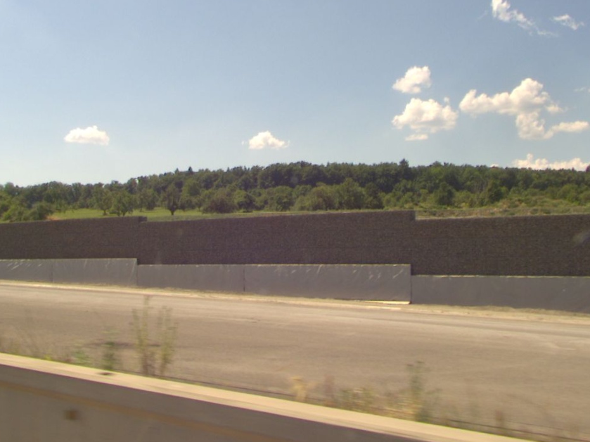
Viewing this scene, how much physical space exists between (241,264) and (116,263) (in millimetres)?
10776

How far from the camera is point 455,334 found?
22.2 m

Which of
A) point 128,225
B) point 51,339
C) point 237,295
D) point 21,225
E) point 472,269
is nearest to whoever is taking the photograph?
point 51,339

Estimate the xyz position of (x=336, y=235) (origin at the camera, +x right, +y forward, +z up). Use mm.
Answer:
(2452, 37953, -882)

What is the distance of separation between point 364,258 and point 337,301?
14.1 feet

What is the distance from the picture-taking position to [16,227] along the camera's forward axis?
50.7m

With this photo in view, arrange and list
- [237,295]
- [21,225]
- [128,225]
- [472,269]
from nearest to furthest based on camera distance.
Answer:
[472,269], [237,295], [128,225], [21,225]

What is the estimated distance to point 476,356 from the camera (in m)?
17.5

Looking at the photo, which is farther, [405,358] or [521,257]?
[521,257]

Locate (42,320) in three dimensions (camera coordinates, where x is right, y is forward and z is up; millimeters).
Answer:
(-9443, 22508, -3561)

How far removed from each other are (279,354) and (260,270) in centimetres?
2325

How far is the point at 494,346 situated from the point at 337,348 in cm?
509

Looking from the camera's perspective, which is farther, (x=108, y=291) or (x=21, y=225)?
(x=21, y=225)

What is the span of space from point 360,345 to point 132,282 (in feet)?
96.4

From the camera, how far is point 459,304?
34319 mm

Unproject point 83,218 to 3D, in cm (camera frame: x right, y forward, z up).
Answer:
(-1647, 4729, 16)

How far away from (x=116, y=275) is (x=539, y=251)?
94.1ft

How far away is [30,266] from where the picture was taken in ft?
162

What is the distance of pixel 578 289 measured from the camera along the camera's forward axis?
105ft

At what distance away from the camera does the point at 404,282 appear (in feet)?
117

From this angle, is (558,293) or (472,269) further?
(472,269)

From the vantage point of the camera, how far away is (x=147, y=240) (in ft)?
146

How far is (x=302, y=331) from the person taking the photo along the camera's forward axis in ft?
71.0
